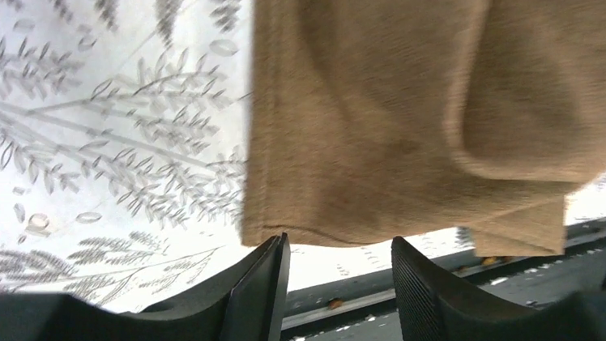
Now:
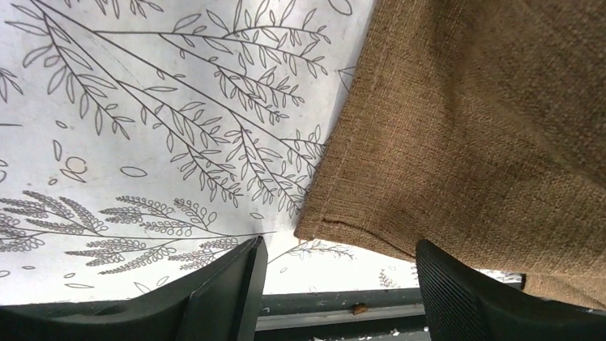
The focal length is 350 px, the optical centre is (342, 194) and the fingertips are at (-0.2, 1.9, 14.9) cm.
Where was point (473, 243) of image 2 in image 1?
[388, 216]
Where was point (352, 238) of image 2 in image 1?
[295, 238]
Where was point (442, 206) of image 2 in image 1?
[359, 192]
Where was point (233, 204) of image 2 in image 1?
[182, 228]
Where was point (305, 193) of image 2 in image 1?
[244, 206]
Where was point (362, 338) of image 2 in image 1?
[340, 328]
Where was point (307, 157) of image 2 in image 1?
[235, 174]
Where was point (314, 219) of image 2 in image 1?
[254, 227]
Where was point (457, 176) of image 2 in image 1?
[364, 163]
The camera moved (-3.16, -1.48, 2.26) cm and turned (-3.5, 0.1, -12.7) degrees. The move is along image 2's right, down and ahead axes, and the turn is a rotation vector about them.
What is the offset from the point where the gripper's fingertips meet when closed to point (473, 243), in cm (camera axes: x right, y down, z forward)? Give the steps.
Same point in image 1: (388, 216)
Lens distortion: small
With the camera's turn undone = (388, 216) rotated by (3.5, -0.1, 12.7) degrees = (384, 204)
Parallax in x = 384 − 473 = -89 px
Pixels from centre = 384 − 342 = 42 px
Depth = (focal length × move right − pixels from centre × move ahead) / parallax = (350 × (-3.16) − 42 × 2.26) / (-89) = (-1106 − 94.92) / (-89) = -1200.92 / (-89) = 13.5 cm
Right of the camera = (x − centre x) × depth / focal length = (473 − 342) × 13.5 / 350 = 5.1 cm
Down from the camera = (y − centre y) × depth / focal length = (243 − 194) × 13.5 / 350 = 1.9 cm
Offset = (right, down, depth) − fingertips = (5.1, 1.9, 13.5) − (-0.2, 1.9, 14.9) = (5.3, 0.0, -1.4) cm
If I closed now, would that point be between the fingertips? no
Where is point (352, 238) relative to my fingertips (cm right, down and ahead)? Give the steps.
Same point in image 1: (295, 238)
Lens distortion: small
With the camera's turn undone = (295, 238) rotated by (3.5, -0.1, 12.7) degrees = (288, 205)
Parallax in x = 288 − 352 = -64 px
Pixels from centre = 288 − 342 = -54 px
Depth = (focal length × move right − pixels from centre × move ahead) / parallax = (350 × (-3.16) − (-54) × 2.26) / (-64) = (-1106 − (-122.04)) / (-64) = -983.96 / (-64) = 15.4 cm
Right of the camera = (x − centre x) × depth / focal length = (352 − 342) × 15.4 / 350 = 0.4 cm
Down from the camera = (y − centre y) × depth / focal length = (238 − 194) × 15.4 / 350 = 1.9 cm
Offset = (right, down, depth) − fingertips = (0.4, 1.9, 15.4) − (-0.2, 1.9, 14.9) = (0.6, 0.0, 0.5) cm
If I closed now, would that point be between the fingertips? yes
